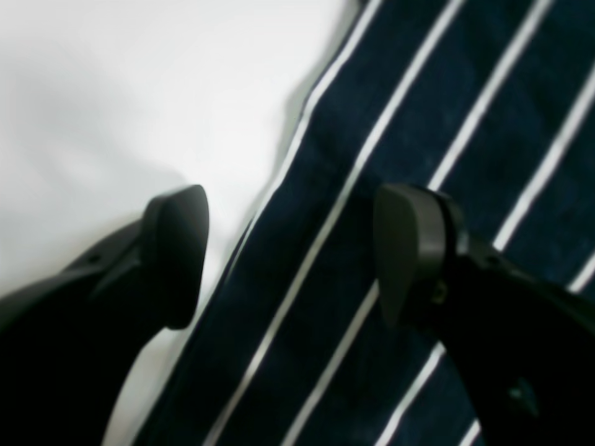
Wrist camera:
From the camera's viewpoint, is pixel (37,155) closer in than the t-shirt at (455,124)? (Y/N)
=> N
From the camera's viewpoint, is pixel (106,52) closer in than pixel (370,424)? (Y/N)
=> N
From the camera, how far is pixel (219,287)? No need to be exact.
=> 13 cm
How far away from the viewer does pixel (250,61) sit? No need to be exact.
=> 14 cm
